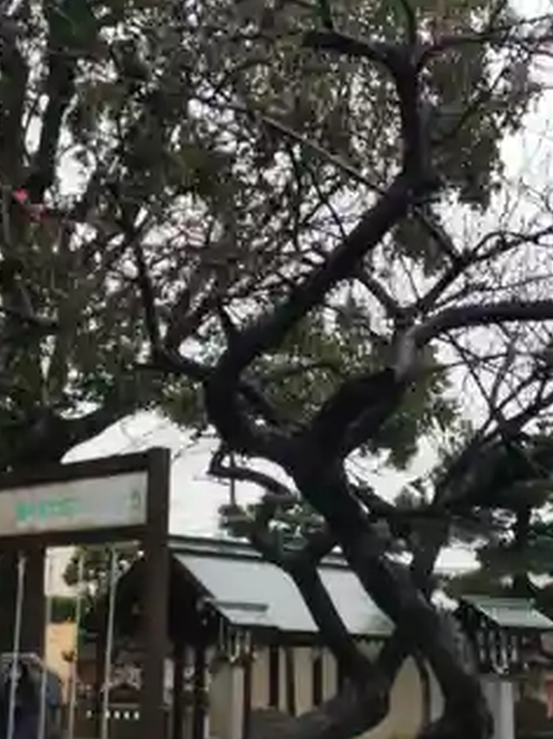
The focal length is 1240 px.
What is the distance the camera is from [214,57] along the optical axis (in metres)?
5.62

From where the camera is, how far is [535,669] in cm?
2047

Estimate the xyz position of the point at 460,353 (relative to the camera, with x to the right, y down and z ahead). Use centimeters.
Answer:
(92, -8, 625)

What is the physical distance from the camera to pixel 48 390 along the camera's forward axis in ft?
23.6

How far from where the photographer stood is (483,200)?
661cm

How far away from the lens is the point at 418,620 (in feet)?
13.6

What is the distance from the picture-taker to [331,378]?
8.06 metres

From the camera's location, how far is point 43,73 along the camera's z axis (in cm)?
814

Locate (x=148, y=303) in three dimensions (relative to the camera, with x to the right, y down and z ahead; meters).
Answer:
(-0.49, -0.25, 4.70)

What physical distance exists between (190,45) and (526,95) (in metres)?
1.52

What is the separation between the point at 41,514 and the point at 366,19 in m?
2.93

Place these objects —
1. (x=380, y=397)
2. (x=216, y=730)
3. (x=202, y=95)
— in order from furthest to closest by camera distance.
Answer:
(x=216, y=730) > (x=202, y=95) > (x=380, y=397)

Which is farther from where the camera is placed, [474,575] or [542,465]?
[474,575]

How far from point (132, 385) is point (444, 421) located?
7.19ft

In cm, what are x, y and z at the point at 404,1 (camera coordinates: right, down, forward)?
(42, -120, 410)

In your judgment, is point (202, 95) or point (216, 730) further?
point (216, 730)

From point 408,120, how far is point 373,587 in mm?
1558

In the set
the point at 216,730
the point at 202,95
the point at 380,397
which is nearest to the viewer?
the point at 380,397

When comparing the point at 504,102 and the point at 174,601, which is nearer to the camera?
the point at 504,102

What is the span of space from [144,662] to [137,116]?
4083 mm

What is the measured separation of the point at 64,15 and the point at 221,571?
42.3 ft

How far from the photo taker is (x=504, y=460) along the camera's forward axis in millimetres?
5844

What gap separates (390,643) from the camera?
479 cm
